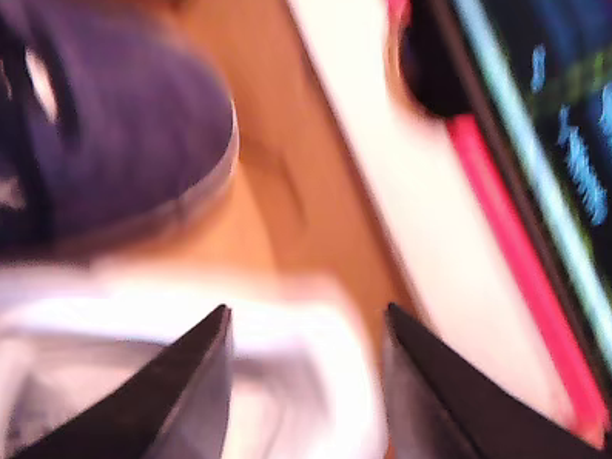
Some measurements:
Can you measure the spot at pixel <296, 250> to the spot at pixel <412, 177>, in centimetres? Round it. about 6 centimetres
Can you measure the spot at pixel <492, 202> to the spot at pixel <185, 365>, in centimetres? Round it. about 12 centimetres
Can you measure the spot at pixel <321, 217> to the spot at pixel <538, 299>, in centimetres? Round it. about 8 centimetres
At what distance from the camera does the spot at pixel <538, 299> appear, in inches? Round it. about 8 inches
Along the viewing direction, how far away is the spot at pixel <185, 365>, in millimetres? about 105 millimetres
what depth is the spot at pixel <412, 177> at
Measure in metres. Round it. about 0.22 metres
